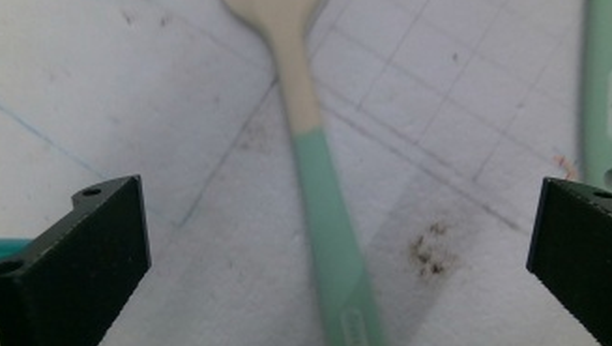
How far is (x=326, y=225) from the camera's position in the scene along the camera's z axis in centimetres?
14.1

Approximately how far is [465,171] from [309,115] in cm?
5.8

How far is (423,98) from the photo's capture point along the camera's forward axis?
144 millimetres

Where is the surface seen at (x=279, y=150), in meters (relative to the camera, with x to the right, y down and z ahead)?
(-0.009, -0.008, 0.144)

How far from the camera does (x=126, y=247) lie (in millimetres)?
86

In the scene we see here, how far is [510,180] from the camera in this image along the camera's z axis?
14.2 cm

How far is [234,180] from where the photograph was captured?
0.14 metres

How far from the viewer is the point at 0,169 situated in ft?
0.48

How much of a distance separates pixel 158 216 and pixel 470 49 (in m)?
0.13

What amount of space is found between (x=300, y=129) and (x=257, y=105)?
0.02m

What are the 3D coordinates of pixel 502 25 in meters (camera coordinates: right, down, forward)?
(0.070, -0.053, 0.145)

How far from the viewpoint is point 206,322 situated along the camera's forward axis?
0.14 metres

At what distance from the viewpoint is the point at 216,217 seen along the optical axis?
14.3cm

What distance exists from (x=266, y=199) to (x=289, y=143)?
21 mm

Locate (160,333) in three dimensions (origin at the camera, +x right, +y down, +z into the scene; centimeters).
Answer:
(-5.1, 5.6, 14.1)

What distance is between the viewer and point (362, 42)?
14.6 centimetres

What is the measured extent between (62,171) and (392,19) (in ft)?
0.43

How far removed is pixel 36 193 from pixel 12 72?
47 mm
